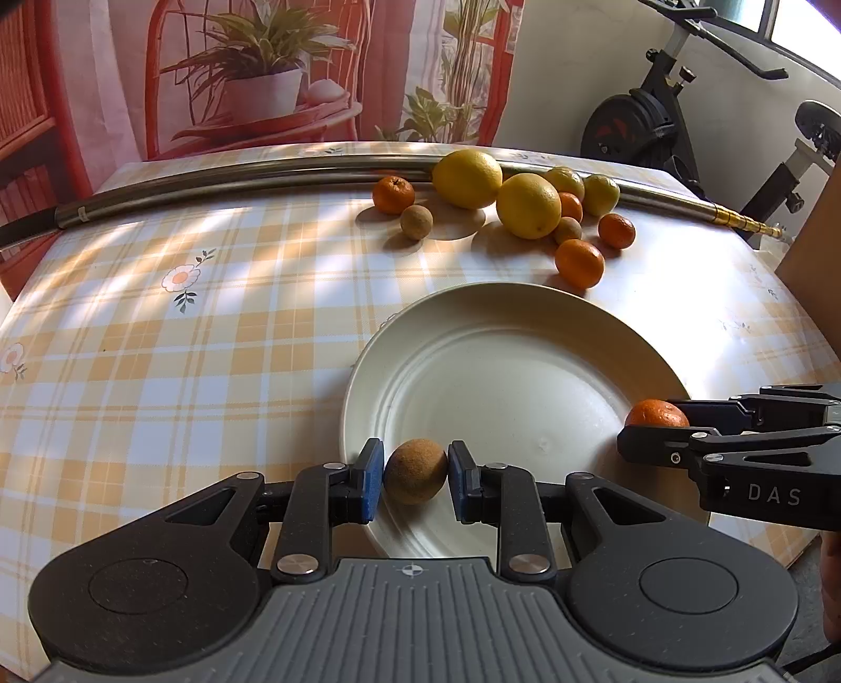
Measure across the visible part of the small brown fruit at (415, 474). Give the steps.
True size ≈ 2.5 cm
Edges: (415, 438), (415, 505)
Apparent size = 505 - 438 = 67 px
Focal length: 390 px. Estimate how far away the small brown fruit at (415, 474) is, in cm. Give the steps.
Depth = focal length · true size / apparent size = 390 · 2.5 / 67 = 14.6 cm
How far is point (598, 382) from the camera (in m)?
0.217
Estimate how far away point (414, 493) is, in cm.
13.7
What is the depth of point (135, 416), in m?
0.176
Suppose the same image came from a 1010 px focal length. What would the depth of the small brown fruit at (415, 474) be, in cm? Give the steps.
Depth = focal length · true size / apparent size = 1010 · 2.5 / 67 = 37.7 cm
